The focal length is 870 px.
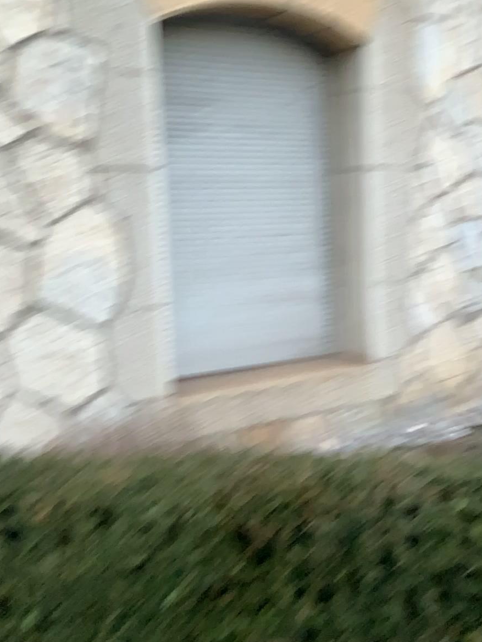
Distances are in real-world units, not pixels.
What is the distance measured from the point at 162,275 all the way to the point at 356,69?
1620 mm

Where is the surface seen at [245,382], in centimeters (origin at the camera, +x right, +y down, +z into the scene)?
(3, 34, 489)

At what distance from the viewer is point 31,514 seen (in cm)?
186

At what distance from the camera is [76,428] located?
4034mm

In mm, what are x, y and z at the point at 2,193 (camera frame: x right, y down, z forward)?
(-1030, -553, 3768)

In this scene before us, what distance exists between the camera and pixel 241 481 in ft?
6.36

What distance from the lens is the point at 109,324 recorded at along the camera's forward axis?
423 cm

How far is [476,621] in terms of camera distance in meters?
1.68

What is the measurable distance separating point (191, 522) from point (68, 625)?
30 centimetres

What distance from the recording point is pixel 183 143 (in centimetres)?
468

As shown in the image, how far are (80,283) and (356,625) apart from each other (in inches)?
104

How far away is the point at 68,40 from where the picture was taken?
3.89 metres

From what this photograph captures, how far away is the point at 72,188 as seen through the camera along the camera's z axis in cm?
395

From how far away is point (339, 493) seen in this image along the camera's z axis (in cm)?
184

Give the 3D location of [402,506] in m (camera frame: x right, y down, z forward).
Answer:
(0.33, 0.37, 1.79)
